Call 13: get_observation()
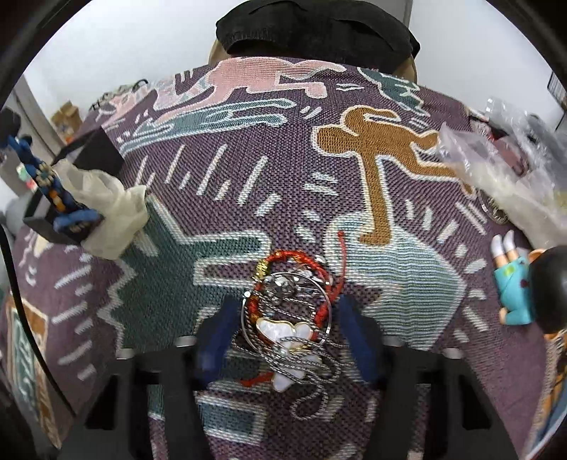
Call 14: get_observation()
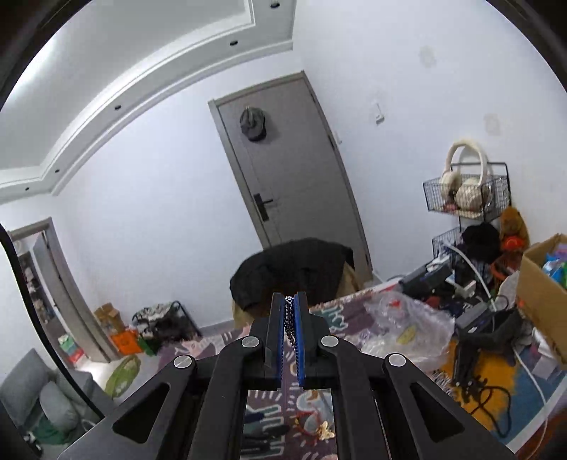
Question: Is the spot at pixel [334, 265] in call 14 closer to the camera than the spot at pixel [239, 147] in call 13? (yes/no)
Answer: no

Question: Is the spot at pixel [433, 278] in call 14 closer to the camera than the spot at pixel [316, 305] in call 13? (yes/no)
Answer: no

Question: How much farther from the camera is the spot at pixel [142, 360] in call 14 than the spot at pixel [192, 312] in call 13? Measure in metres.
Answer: 1.744 meters

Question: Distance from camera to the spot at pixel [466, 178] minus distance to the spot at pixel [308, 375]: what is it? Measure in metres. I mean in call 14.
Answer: 0.409 meters

